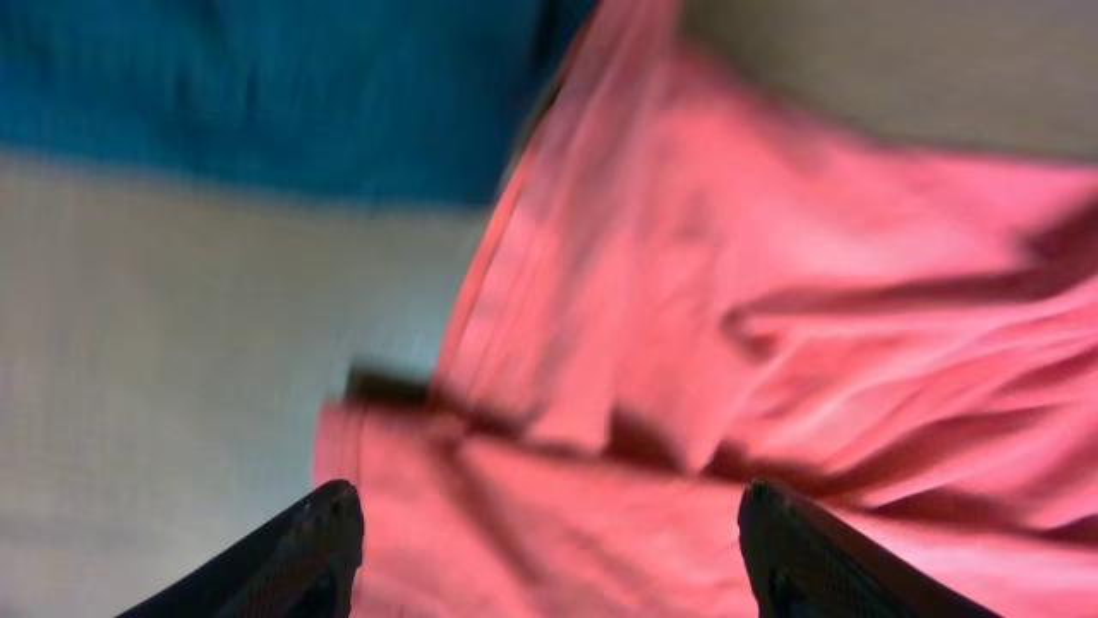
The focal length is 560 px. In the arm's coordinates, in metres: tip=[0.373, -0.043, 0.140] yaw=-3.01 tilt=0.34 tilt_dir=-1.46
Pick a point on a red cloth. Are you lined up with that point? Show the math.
Red cloth: pixel (772, 294)
Spot straight below the gripper: (548, 347)
Offset right in the image ≈ 0.095 m
Offset up in the image ≈ 0.025 m
Image right, in the arm's axes = (cos(yaw), sin(yaw)) = (cos(-3.01), sin(-3.01)) = (-0.991, -0.131)
Image up, in the arm's axes = (-sin(yaw), cos(yaw)) = (0.131, -0.991)
Move = offset right × image right + offset up × image up = 0.095 × (-0.991, -0.131) + 0.025 × (0.131, -0.991) = (-0.091, -0.037) m
Target = tip + move = (0.373, -0.043) + (-0.091, -0.037) = (0.282, -0.080) m
Length of the move = √((-0.091)² + (-0.037)²) = 0.098 m
Lined up (within 0.02 m)? 0.098 ≥ 0.02, so no
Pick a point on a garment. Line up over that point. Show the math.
Garment: pixel (355, 102)
Spot straight below the gripper: (548, 347)
Offset right in the image ≈ -0.056 m
Offset up in the image ≈ 0.084 m
Image right, in the arm's axes = (cos(yaw), sin(yaw)) = (cos(-3.01), sin(-3.01)) = (-0.991, -0.131)
Image up, in the arm's axes = (-sin(yaw), cos(yaw)) = (0.131, -0.991)
Move = offset right × image right + offset up × image up = -0.056 × (-0.991, -0.131) + 0.084 × (0.131, -0.991) = (0.067, -0.076) m
Target = tip + move = (0.373, -0.043) + (0.067, -0.076) = (0.440, -0.119) m
Length of the move = √(0.067² + (-0.076)²) = 0.101 m
Lined up already (within 0.02 m)? 0.101 ≥ 0.02, so no
